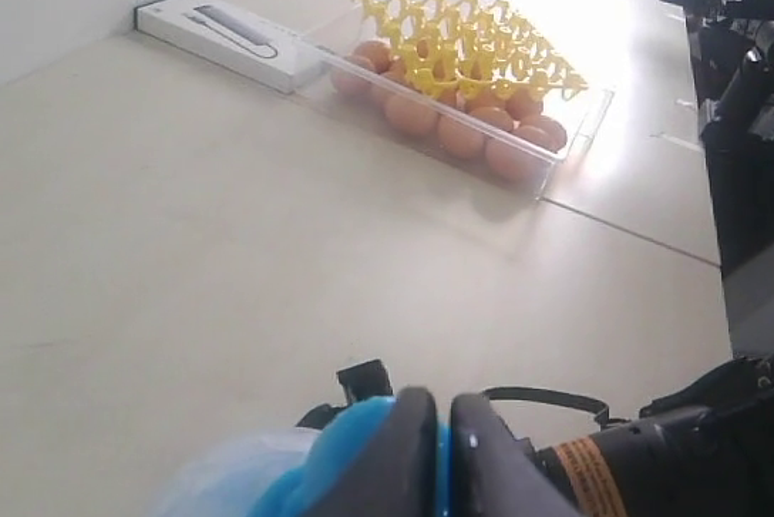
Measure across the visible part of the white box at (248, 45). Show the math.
Real span ~ 18.5 cm
Edge pixels: (151, 3), (317, 75)
Apparent span = sqrt((317 - 151)**2 + (75 - 3)**2) = 181 px
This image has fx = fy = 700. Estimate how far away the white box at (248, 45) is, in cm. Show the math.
Distance from the camera = focal length * real span / apparent span = 700 * 18.5 / 181 = 71.5 cm
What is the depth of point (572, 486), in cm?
26.5
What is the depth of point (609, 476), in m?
0.269
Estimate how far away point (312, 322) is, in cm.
48.8
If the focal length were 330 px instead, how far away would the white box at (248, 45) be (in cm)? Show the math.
Distance from the camera = focal length * real span / apparent span = 330 * 18.5 / 181 = 33.7 cm
